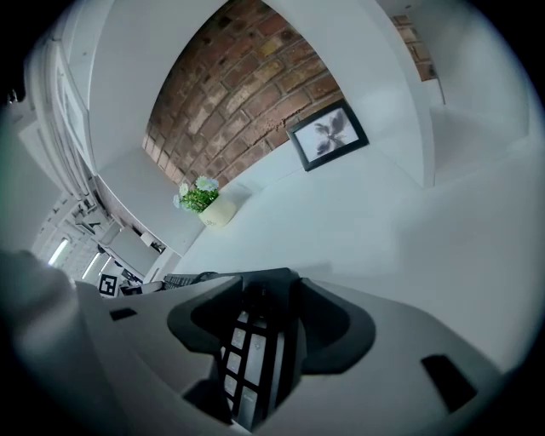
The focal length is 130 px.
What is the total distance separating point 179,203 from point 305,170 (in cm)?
34.3

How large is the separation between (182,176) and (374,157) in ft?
2.461

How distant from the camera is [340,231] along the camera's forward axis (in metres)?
0.141

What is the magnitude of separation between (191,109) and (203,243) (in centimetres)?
48.5

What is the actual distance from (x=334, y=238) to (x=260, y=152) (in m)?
0.386

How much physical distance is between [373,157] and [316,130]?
0.463 feet

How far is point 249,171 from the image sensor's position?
0.404 meters

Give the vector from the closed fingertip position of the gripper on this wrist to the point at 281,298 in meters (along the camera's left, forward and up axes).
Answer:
(-0.014, -0.015, -0.013)

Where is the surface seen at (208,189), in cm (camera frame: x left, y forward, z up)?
(17.1, 31.6, 7.0)

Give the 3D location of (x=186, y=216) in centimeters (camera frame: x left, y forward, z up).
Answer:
(39.2, 52.4, -0.4)

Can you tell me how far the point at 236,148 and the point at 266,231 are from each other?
13.67 inches

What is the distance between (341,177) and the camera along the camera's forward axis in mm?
204

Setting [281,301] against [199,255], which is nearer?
[281,301]

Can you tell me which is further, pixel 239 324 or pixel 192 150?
pixel 192 150

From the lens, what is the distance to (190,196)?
333mm

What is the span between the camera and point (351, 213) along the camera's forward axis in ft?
0.478

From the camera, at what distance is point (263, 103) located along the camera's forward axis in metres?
0.305

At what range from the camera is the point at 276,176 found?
37.3cm

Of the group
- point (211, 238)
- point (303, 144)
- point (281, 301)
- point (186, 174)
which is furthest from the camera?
point (186, 174)

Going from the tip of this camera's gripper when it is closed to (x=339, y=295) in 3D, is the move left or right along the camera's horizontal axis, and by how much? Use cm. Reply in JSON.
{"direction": "right", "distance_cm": 4.9}

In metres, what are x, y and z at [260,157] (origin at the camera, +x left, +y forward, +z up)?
(0.046, 0.429, 0.203)

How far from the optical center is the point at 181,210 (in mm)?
511

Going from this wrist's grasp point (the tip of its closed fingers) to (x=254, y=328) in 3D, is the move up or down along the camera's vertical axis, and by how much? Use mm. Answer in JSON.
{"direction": "down", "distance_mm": 39}

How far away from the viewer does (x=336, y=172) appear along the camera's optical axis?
0.735 feet

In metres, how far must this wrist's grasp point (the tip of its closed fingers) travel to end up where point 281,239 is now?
0.093

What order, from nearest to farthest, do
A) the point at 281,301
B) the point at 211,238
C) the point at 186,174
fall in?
the point at 281,301
the point at 211,238
the point at 186,174

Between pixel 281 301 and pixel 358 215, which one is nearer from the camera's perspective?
pixel 281 301
